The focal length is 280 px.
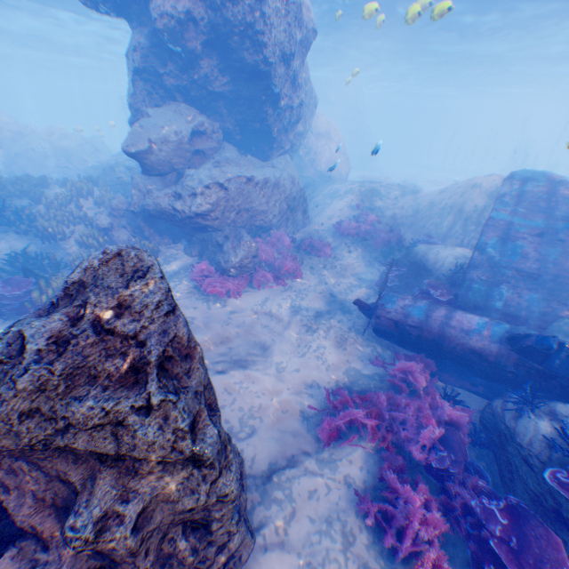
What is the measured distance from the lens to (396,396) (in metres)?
6.43

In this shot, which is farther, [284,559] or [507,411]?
[507,411]

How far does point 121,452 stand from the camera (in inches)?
92.0

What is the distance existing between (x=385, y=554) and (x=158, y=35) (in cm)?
1492

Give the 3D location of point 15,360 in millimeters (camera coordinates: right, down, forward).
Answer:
(-2033, 575, 2150)

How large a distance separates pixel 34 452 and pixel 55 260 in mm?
10035

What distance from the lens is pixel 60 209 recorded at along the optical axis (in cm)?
1206

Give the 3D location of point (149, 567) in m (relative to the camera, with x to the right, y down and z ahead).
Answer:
(-1.18, 2.48, 2.49)

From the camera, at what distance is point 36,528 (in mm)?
2520

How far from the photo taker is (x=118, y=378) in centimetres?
243

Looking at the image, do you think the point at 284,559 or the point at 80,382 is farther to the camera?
the point at 284,559

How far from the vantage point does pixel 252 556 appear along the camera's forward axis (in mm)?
3900

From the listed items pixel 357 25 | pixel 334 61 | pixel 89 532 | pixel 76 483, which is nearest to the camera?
pixel 89 532

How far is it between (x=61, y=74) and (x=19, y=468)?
75025mm

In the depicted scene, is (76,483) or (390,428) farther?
(390,428)

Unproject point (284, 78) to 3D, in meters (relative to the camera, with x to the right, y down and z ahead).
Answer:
(-0.02, -7.92, 10.95)

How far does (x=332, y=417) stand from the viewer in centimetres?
587

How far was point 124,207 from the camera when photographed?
38.7 feet

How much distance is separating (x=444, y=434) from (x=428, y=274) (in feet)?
20.5

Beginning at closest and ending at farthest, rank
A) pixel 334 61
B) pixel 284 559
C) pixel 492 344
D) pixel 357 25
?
1. pixel 284 559
2. pixel 492 344
3. pixel 357 25
4. pixel 334 61

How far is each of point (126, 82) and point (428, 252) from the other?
72393mm

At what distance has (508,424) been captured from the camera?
558 centimetres

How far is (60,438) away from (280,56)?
12.1m
